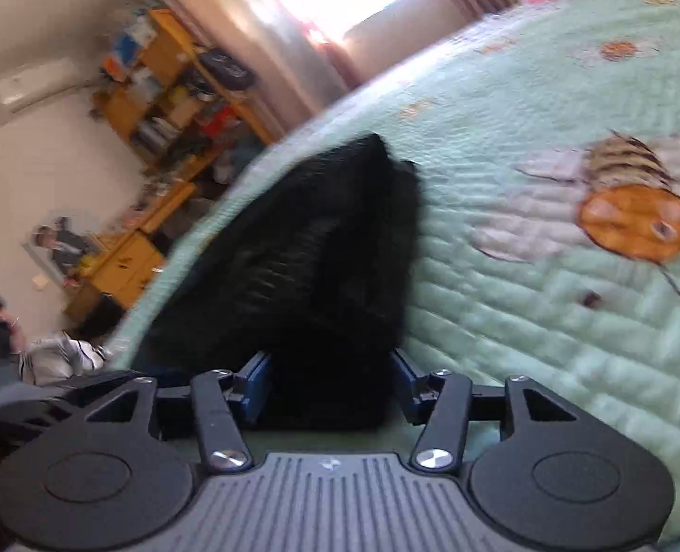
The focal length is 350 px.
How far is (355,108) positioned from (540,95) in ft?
2.854

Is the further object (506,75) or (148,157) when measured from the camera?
(148,157)

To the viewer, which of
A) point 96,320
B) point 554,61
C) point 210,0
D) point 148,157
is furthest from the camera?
point 148,157

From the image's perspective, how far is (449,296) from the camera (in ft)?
0.595

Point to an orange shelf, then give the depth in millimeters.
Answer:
(168,90), 2142 millimeters

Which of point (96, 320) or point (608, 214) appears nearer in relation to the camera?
point (608, 214)

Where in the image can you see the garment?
(323, 259)

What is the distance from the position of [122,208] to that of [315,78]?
66.03 inches

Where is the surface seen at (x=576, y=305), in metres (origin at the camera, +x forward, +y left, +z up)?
(0.123, -0.100, -0.013)

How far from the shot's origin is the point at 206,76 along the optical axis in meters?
2.037

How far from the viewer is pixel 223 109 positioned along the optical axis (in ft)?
7.140

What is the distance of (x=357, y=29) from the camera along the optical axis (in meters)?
2.014

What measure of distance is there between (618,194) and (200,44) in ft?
9.140

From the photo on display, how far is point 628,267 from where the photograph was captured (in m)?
0.114

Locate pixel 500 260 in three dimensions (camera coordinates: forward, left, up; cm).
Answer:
(17.5, -8.6, 0.8)

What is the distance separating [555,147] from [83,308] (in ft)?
6.489

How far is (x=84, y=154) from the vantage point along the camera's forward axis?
1.971 metres

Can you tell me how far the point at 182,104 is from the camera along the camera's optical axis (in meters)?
2.194

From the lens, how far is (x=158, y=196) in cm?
220.0
